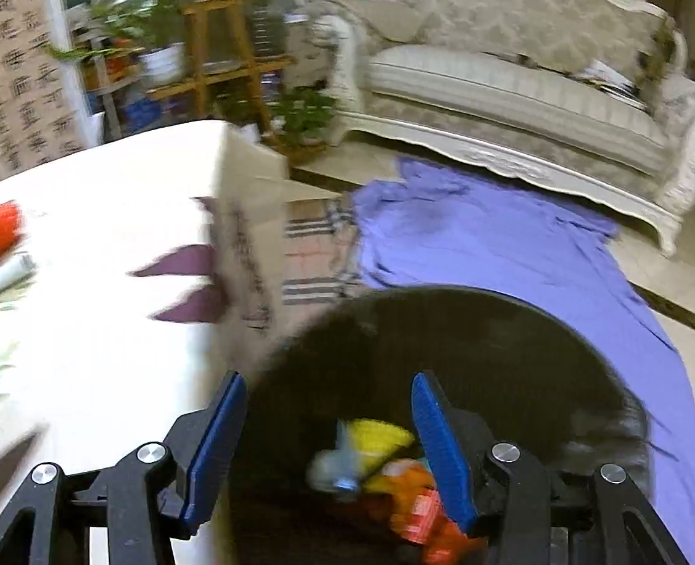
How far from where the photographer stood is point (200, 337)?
16.8 cm

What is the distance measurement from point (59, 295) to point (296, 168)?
1.478m

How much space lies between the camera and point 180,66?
1.091 meters

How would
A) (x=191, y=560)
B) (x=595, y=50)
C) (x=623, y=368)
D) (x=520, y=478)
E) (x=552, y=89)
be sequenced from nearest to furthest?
(x=520, y=478) < (x=191, y=560) < (x=623, y=368) < (x=552, y=89) < (x=595, y=50)

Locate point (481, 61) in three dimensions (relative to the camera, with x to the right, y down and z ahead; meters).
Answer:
(0.534, -0.862, 1.248)

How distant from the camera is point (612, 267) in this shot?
110.0 cm

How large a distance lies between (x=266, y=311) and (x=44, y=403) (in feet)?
1.000

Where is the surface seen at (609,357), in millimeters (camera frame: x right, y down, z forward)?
(719, 202, 847)

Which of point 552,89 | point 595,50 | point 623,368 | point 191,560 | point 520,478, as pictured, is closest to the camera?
point 520,478

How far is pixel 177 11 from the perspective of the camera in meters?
0.999

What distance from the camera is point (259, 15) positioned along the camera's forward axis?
1108 millimetres

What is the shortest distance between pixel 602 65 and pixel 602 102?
1.652 feet

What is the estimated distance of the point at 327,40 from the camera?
143.1 centimetres

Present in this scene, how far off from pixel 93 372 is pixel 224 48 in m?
1.403

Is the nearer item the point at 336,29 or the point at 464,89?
the point at 464,89

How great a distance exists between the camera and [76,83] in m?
0.857

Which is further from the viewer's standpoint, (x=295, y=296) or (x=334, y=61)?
(x=334, y=61)

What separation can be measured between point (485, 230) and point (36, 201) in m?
1.230

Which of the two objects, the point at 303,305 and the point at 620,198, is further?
the point at 620,198

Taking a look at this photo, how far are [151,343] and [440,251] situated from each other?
106.8 centimetres

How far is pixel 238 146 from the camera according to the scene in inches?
15.21

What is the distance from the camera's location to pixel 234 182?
1.144 ft

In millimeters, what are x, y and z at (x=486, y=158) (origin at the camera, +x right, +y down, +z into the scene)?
(563, -498, 1402)
